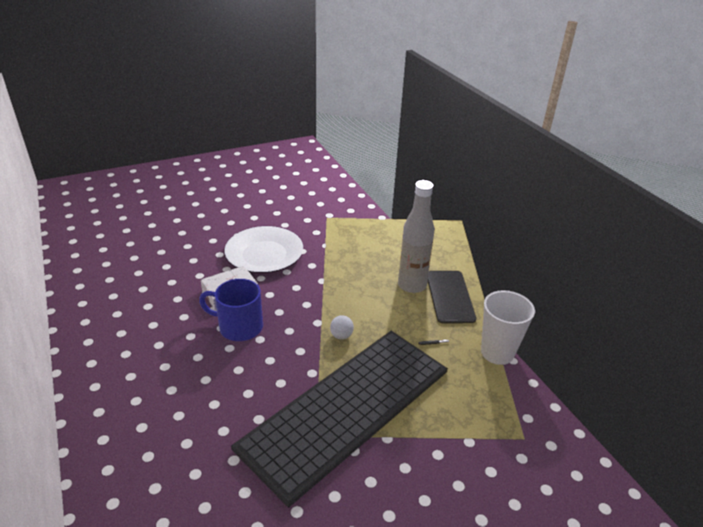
Q1. How far into the scene is the bottle at pixel <417, 241>, counting from the camera in inches?
A1. 43.5

Q2. Report the depth value at the cup at pixel <501, 332>. Measure in inches.
A2. 38.4

Q3. Is the camera closer to the point at <571, 264> than to the mug at pixel <236, 317>? Answer yes or no.
A3. no

Q4. What's the distance from my viewpoint to the phone at pixel <451, 297> in inches?
A4. 45.6

Q5. I want to know how far the point at <404, 371> is from the camera. Measure in inches.
A5. 38.8

Q6. What's the distance from my viewpoint to the point at <581, 172> in inches?
A6. 48.2

Q7. Would the point at <426, 381> be farther from the viewpoint than the point at <441, 285>? Answer yes or no.
A7. no

Q8. Give me the depth of the point at <241, 328>. Measure in inches.
A8. 40.8

